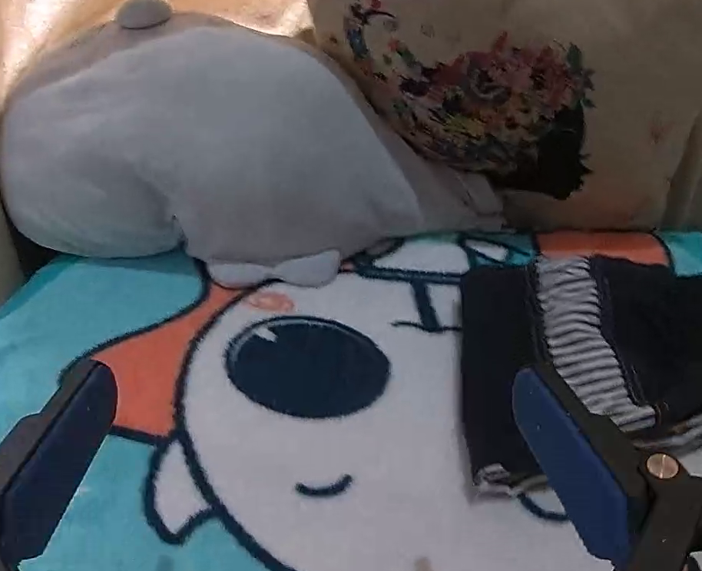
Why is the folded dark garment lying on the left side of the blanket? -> It's actually on the right side.
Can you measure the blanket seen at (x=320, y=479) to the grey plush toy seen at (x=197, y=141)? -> 9.3 inches
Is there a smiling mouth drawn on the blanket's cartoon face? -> Yes, a small curved smile.
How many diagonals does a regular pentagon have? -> A regular pentagon has five diagonals.
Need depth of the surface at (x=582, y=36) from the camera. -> 10.2 inches
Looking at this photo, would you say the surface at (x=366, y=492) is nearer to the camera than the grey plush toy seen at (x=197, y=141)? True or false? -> true
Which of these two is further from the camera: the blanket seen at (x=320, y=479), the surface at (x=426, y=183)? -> the surface at (x=426, y=183)
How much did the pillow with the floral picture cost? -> Can't tell from the photo.
